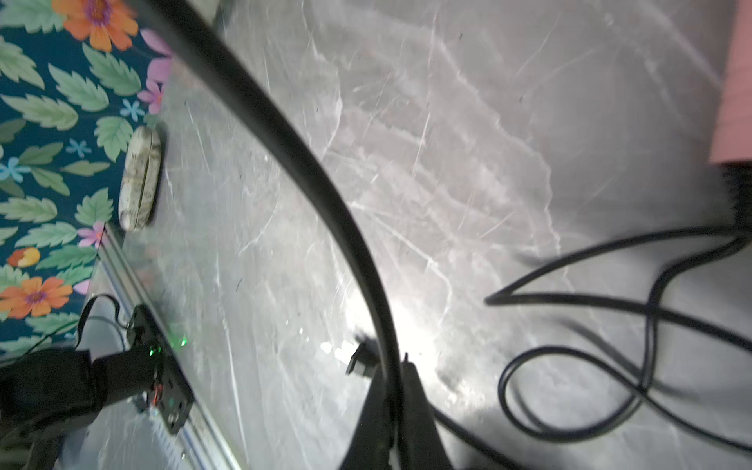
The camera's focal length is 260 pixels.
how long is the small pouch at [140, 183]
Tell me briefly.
In the real world, the longest dimension of the small pouch at [140, 183] is about 16cm.

